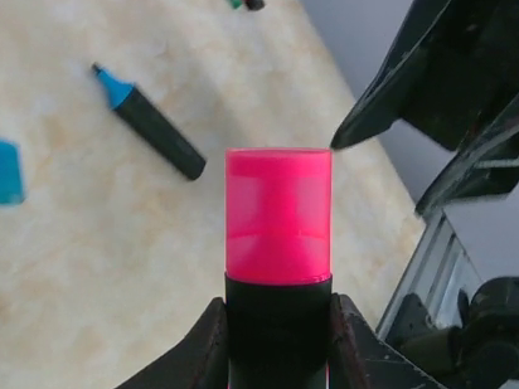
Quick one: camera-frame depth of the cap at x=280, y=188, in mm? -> 128
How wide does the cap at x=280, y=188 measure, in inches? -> 1.0
